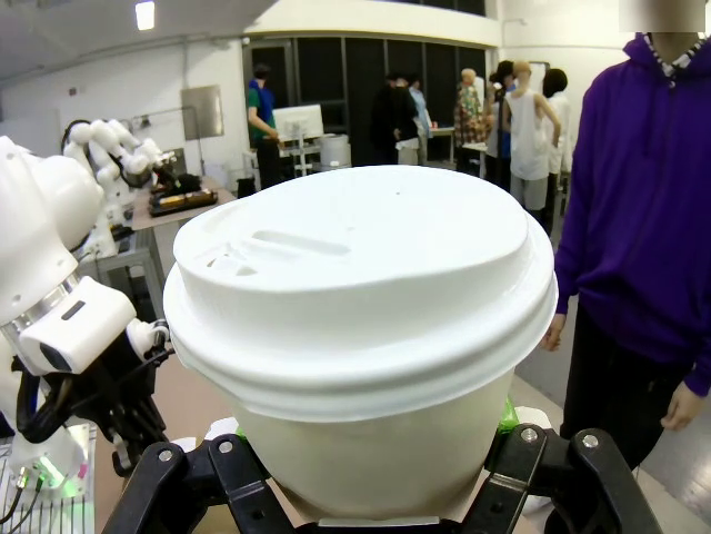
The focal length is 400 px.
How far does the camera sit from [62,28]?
295.8 cm

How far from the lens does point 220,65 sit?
17.787ft

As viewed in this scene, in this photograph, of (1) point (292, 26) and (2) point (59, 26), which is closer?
(2) point (59, 26)

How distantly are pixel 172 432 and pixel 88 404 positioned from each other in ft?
1.494

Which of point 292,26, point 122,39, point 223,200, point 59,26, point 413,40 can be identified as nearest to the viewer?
point 223,200

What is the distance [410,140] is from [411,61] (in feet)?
9.129

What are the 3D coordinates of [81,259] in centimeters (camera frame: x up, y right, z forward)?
(8.4, -143.8, 178.3)

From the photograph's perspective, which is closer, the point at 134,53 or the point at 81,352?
the point at 81,352

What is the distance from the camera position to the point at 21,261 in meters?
0.209

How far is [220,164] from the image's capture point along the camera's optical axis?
5.922 meters

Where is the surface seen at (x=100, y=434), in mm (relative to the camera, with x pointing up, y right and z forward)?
(-309, -498, 637)

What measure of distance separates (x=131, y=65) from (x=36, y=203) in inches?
248.39

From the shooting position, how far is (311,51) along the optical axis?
573.2cm

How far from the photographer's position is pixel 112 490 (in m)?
0.522

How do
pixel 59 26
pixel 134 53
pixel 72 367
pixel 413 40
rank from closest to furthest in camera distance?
pixel 72 367 → pixel 59 26 → pixel 134 53 → pixel 413 40

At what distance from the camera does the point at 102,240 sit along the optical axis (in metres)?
1.863

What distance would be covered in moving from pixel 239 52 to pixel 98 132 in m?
4.668

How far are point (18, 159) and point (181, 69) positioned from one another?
6275 mm

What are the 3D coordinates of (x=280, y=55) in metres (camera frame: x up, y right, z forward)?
(3.433, -1.174, 5.599)

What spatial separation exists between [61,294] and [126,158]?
208.8 centimetres

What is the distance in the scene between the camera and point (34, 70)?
397.9cm

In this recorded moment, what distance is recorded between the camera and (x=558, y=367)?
2105 mm

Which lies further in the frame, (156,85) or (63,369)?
(156,85)
